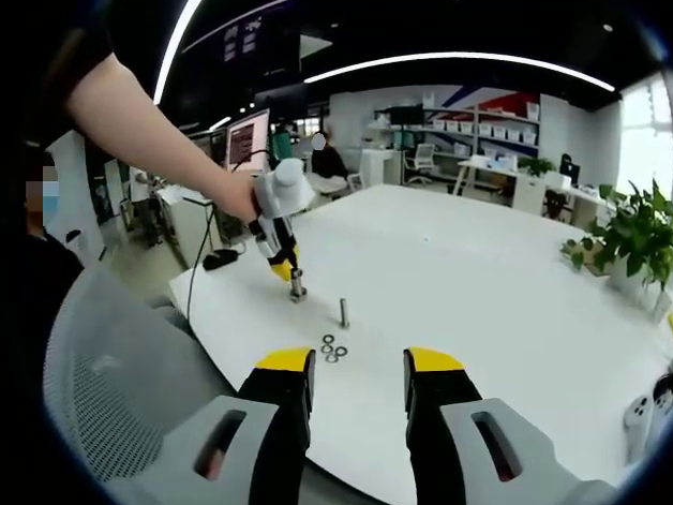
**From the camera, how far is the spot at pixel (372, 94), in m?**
4.764 meters

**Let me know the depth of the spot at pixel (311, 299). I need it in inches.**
16.9 inches

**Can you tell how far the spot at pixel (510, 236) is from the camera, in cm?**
59.1 centimeters

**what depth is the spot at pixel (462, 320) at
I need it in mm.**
335 millimeters

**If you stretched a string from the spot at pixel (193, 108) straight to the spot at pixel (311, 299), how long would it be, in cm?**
573.7 centimeters

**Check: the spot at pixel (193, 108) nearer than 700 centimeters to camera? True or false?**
true

